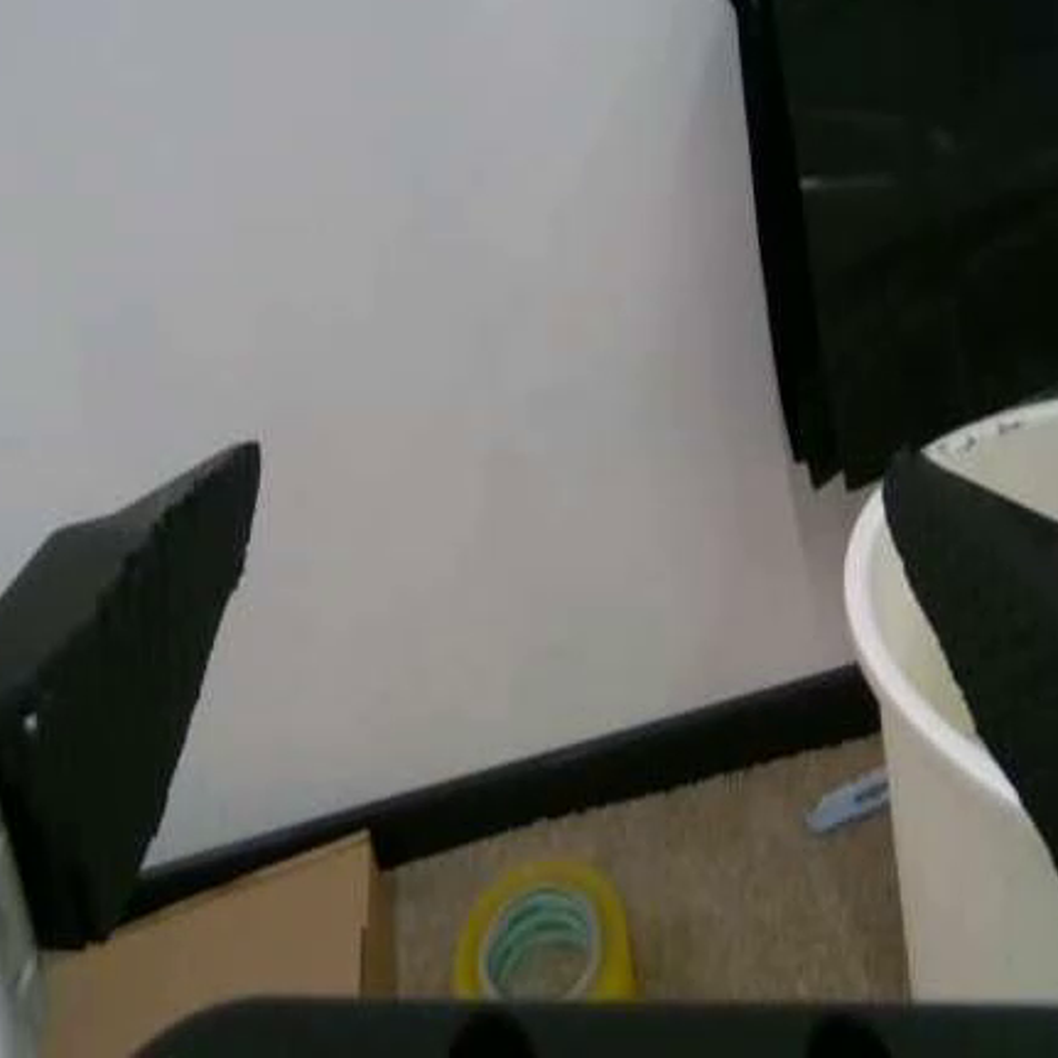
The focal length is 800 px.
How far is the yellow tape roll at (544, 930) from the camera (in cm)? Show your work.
True span: about 11.8 cm
Edges: (462, 930), (627, 930)
Span in the image = 627 - 462 = 165 px
Depth = focal length * true span / span in the image = 800 * 11.8 / 165 = 57.2 cm
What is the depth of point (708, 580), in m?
0.623
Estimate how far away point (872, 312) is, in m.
0.490
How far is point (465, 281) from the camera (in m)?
0.546
